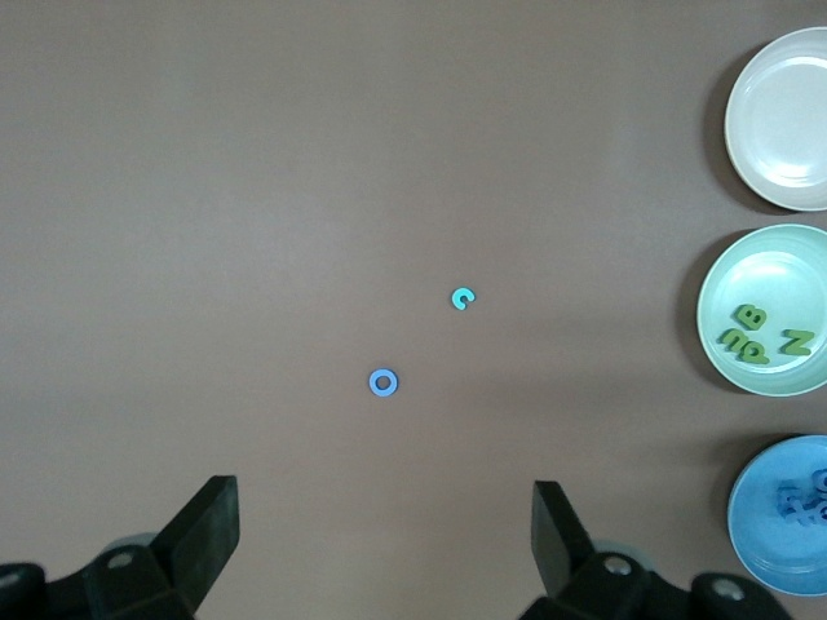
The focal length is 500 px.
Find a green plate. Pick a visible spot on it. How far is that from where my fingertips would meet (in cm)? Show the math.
Where the fingertips would meet: at (386, 504), depth ≈ 16.4 cm
Green plate: at (765, 287), depth ≈ 58.3 cm
Ahead = object depth - fingertip depth = 58.3 - 16.4 = 41.9 cm
Right of the fingertips ≈ 41.9 cm
Down from the fingertips ≈ -9.5 cm
Straight-line distance = √(ahead² + right² + down²) = √(41.9² + 41.9² + (-9.5)²) = 60.0 cm
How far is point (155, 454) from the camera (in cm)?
60.4
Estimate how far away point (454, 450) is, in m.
0.604
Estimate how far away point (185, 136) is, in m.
0.574
